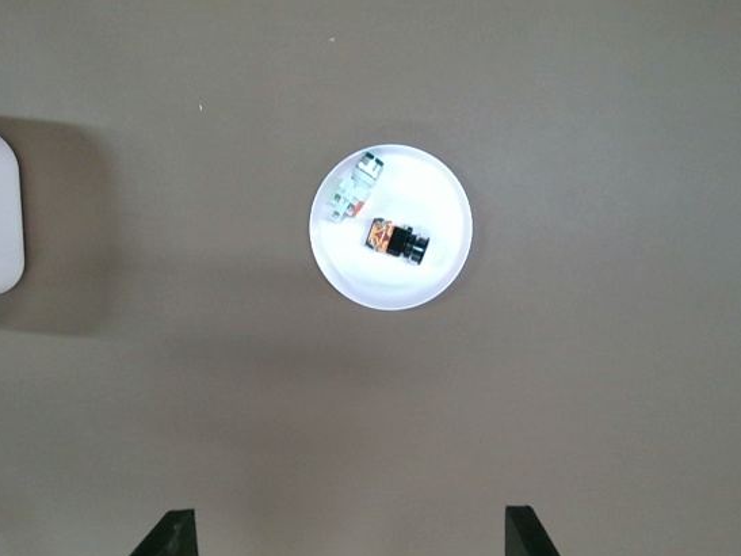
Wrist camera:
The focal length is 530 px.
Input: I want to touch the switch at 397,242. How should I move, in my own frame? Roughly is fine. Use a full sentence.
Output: For the jaws to reach the switch at 397,242, they need to travel 3 cm to the right, 10 cm up and 44 cm forward.
